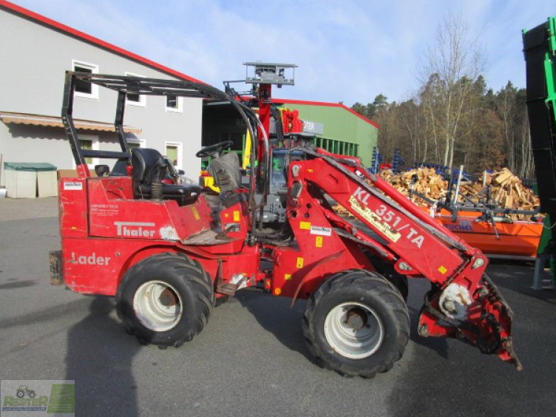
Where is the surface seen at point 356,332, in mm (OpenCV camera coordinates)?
(701, 1114, 3596)

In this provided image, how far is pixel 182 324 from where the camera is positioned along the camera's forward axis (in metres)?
3.78

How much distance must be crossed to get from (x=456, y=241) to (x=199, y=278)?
2.37 m

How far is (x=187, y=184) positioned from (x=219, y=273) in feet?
4.80

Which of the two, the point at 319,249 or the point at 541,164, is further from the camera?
the point at 541,164

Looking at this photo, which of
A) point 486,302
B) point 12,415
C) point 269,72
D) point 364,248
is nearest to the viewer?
point 12,415

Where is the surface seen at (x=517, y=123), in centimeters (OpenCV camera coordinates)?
(2451, -872, 4106)

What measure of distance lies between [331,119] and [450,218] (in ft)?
64.4

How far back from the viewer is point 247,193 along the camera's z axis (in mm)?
4819

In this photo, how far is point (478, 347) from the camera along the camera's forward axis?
3.38 metres

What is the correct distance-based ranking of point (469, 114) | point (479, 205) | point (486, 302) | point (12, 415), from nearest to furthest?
point (12, 415)
point (486, 302)
point (479, 205)
point (469, 114)

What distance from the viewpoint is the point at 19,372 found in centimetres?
339

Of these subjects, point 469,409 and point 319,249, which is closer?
point 469,409

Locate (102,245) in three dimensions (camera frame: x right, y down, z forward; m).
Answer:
(-1.81, 0.38, 4.13)

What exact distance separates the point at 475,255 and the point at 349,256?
1.10 meters

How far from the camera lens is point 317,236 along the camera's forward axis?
3889mm

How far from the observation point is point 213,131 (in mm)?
25986

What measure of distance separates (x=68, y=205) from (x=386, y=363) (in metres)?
3.40

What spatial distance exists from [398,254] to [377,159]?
805 inches

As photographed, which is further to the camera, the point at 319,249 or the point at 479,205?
the point at 479,205

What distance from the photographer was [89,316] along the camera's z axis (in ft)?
15.3

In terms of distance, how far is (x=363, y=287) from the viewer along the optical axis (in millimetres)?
3368

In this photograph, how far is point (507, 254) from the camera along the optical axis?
746 centimetres
